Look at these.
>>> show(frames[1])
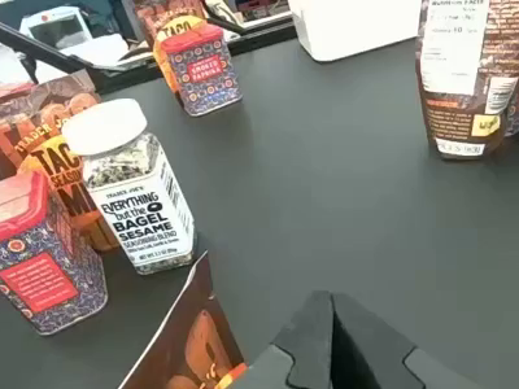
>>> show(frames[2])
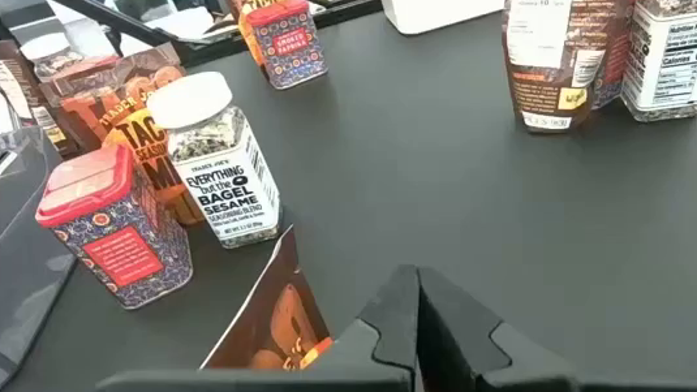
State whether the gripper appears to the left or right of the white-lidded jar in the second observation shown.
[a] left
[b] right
[b]
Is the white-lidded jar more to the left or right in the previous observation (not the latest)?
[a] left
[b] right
[a]
